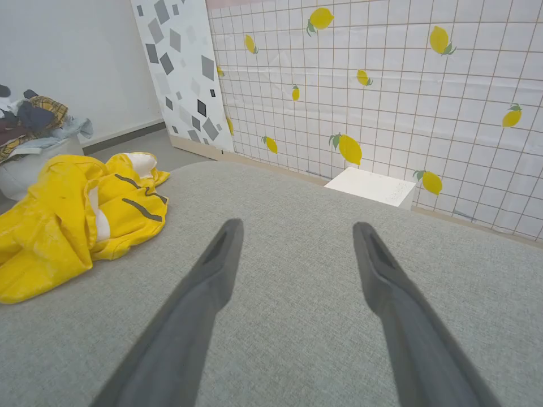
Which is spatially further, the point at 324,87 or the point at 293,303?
the point at 324,87

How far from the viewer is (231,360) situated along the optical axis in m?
0.18

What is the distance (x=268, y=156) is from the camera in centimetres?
114.6

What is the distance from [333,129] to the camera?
883mm

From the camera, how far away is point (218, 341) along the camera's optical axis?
0.20 metres

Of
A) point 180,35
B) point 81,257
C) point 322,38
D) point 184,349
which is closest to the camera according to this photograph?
point 184,349

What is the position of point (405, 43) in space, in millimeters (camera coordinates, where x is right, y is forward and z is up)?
(320, 638, 382)

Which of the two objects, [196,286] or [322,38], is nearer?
[196,286]

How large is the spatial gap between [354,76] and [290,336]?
0.75 m

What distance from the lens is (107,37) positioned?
158.2 centimetres

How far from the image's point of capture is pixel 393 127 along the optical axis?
0.75 meters

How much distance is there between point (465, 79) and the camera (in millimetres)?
590

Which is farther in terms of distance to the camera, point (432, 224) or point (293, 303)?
point (432, 224)

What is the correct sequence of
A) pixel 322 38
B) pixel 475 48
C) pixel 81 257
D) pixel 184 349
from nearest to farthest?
pixel 184 349 → pixel 81 257 → pixel 475 48 → pixel 322 38

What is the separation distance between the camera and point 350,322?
0.641ft

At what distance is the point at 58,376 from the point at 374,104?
813mm

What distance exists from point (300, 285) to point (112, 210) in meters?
0.21

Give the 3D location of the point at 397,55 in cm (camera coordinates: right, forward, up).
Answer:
(31.0, 66.1, 36.5)

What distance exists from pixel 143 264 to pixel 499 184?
30.43 inches

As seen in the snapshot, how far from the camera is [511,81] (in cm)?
53.7

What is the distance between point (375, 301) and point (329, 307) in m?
0.14

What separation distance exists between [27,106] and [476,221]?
1602 millimetres

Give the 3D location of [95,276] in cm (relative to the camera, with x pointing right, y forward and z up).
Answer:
(-16.7, 27.1, -6.9)
